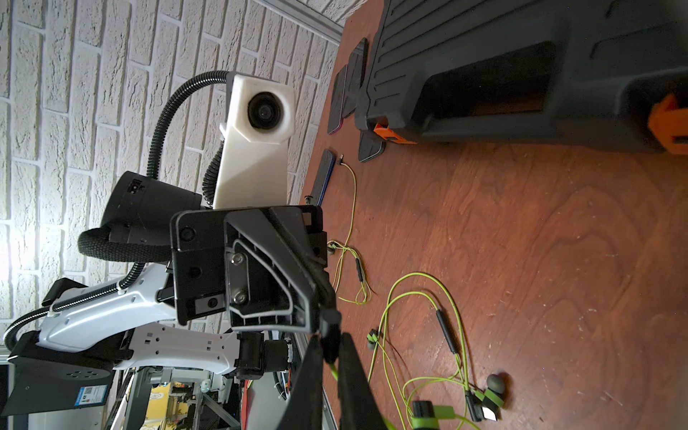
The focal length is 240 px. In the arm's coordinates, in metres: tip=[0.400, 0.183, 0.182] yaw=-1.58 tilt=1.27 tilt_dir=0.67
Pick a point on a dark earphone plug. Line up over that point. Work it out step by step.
Dark earphone plug: at (329, 353)
Spot straight below the gripper: (555, 336)
Offset right in the picture ≈ 0.006 m, after correcting for the viewing angle (in raw pixels, the point is left of the landing spot)
Offset up in the picture ≈ -0.001 m
Picture right, in the arm's axes = (cos(yaw), sin(yaw)) = (cos(-1.58), sin(-1.58)) = (-0.009, -1.000)
Picture up, in the arm's axes = (-sin(yaw), cos(yaw)) = (1.000, -0.009)
Move = offset right × picture right + offset up × picture up = 0.006 × (-0.009, -1.000) + (-0.001) × (1.000, -0.009) = (-0.001, -0.006) m
Target = tip + move = (0.400, 0.183) + (-0.001, -0.006) = (0.399, 0.177) m
Distance to move = √((-0.001)² + (-0.006)²) = 0.006 m
Already lined up (within 0.02 m)? 0.006 < 0.02, so yes
